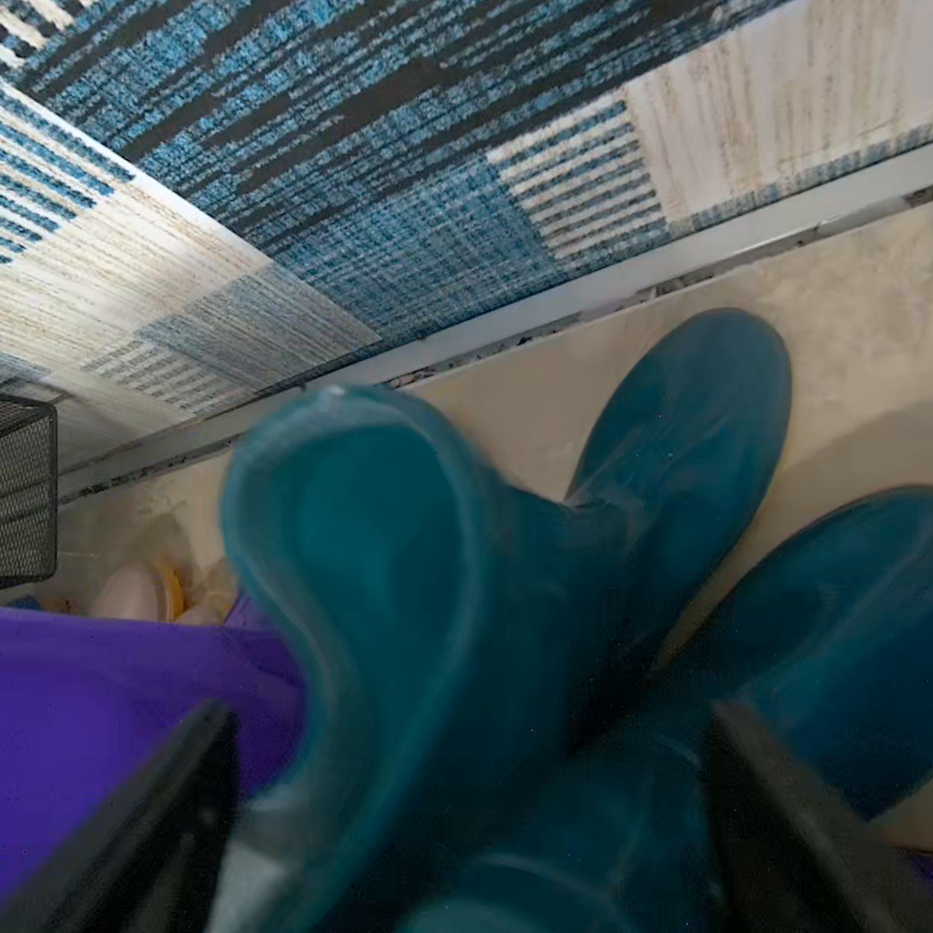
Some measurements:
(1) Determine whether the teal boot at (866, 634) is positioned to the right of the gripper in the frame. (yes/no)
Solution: yes
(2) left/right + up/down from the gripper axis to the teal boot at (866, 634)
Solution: 14.1 centimeters right, then 7.9 centimeters down.
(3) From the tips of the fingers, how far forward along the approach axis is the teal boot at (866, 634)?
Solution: 9.7 centimeters.
